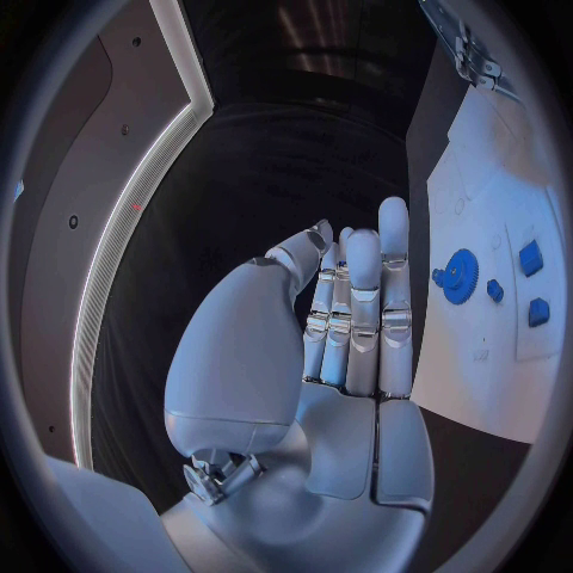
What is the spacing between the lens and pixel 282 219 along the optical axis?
0.652 m

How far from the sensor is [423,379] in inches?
7.50

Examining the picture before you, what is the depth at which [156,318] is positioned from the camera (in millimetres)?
717

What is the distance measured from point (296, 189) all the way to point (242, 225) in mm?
270

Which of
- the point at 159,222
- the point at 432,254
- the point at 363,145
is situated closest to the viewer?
the point at 432,254

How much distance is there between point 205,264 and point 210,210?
0.245m

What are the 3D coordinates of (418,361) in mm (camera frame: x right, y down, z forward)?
(219, 99, 213)

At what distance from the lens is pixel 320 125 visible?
721 mm

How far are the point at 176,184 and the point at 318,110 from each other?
3.399 ft

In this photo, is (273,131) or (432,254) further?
(273,131)

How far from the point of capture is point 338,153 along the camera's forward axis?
0.662 meters

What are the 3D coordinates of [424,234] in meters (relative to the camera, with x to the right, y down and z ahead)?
(0.304, -0.096, 0.283)

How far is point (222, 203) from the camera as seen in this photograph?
750 millimetres

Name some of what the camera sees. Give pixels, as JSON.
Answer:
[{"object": "gear", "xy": [461, 275]}]

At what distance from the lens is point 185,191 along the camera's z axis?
860 mm

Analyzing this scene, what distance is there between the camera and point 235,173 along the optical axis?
2.537 feet

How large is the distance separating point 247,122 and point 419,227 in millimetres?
1132

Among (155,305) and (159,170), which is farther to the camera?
(159,170)
